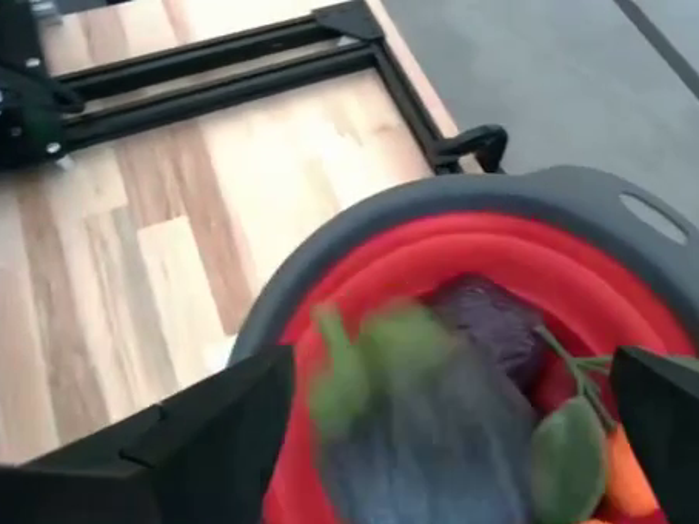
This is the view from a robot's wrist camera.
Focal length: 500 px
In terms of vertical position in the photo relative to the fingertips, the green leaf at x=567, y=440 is further down.
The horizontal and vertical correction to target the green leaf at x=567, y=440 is 5 cm right and 6 cm down.
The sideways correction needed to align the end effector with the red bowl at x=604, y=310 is 8 cm right.
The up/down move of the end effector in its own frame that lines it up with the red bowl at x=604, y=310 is 4 cm down.
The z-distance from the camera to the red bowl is 22 cm.
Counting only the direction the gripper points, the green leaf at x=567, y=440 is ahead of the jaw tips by 5 cm.
